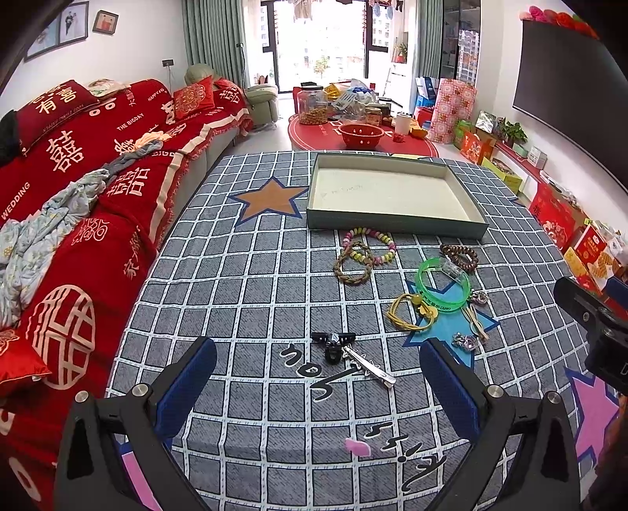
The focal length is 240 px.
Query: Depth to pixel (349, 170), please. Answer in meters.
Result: ~0.468 m
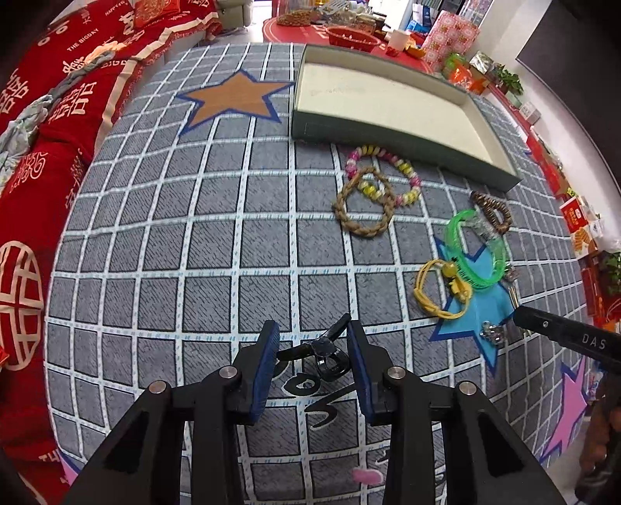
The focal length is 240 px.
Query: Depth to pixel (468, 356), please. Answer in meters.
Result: ~0.157 m
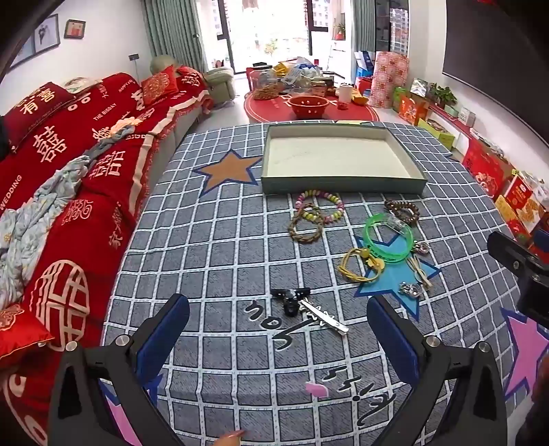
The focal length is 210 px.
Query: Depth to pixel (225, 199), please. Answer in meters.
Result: ~0.341 m
